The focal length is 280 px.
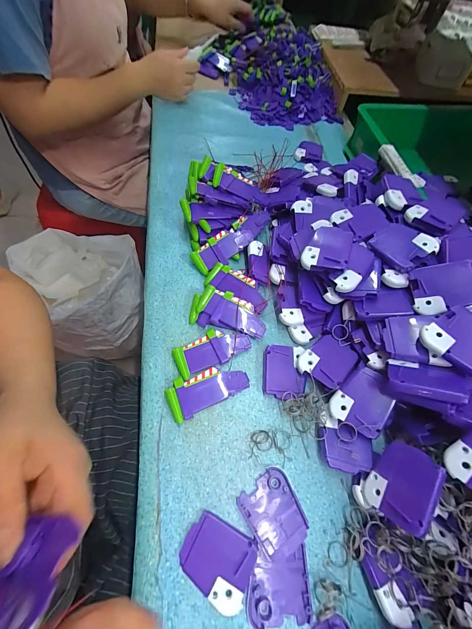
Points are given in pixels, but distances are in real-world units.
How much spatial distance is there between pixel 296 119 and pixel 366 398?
57.0cm

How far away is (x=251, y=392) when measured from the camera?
322 millimetres

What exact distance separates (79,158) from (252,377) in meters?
0.635

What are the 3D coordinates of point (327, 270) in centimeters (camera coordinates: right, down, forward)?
(10.5, -5.2, 32.1)

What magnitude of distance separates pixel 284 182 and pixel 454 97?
18.43 inches

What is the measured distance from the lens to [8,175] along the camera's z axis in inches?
50.51

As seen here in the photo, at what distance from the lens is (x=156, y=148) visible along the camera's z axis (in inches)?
19.70

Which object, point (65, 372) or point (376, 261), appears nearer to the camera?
point (376, 261)

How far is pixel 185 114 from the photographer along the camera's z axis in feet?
1.889

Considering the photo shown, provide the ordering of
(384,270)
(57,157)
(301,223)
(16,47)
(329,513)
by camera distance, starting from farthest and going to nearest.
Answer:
(57,157), (16,47), (301,223), (384,270), (329,513)

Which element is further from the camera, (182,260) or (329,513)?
(182,260)

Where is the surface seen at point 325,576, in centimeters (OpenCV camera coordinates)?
(7.9, 23.0, 25.7)

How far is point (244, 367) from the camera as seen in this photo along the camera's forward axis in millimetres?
336

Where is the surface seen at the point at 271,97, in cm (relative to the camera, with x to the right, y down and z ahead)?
(7.6, -46.3, 57.1)

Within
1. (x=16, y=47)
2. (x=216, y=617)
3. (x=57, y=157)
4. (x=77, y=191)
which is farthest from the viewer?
(x=77, y=191)

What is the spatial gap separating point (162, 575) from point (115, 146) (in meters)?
0.764

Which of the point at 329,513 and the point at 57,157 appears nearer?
the point at 329,513

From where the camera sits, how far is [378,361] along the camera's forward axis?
30.5cm

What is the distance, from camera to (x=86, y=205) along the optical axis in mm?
713

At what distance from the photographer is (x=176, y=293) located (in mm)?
371

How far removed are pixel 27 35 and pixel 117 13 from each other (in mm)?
270

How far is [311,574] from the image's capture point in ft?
0.844

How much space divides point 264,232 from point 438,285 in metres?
0.238
